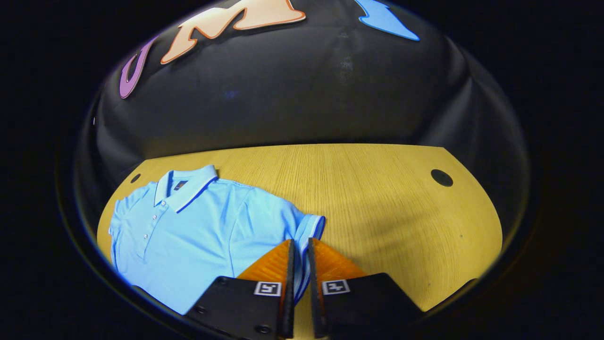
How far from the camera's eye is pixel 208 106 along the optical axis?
265mm

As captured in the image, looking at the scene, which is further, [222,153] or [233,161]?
[222,153]

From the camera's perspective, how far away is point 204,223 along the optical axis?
6.68 inches

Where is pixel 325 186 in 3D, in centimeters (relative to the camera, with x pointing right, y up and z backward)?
(3.3, -2.0, -21.7)

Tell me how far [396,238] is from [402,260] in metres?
0.03

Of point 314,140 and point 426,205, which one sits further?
point 314,140

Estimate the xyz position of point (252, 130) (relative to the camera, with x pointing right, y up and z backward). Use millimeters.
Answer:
(-115, 113, -319)

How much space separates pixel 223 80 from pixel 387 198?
0.39m

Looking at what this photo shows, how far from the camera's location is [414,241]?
4.88 inches

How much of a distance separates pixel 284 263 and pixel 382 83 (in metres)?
0.36

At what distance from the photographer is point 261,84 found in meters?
0.24

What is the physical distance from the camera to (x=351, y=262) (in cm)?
9.0

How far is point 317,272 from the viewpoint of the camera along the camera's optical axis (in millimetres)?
81

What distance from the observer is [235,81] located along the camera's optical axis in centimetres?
23.2

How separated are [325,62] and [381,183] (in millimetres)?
270

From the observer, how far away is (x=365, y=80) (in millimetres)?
228

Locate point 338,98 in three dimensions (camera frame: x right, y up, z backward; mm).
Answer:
(71, 172, -265)

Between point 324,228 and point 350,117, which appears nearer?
point 324,228

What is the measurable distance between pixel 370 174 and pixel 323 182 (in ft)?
0.28

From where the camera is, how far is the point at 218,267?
0.12 metres

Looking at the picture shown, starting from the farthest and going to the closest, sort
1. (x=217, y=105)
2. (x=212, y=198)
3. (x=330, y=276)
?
1. (x=217, y=105)
2. (x=212, y=198)
3. (x=330, y=276)

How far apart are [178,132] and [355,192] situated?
18.06 inches

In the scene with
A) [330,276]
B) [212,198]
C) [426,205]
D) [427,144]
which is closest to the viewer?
[330,276]
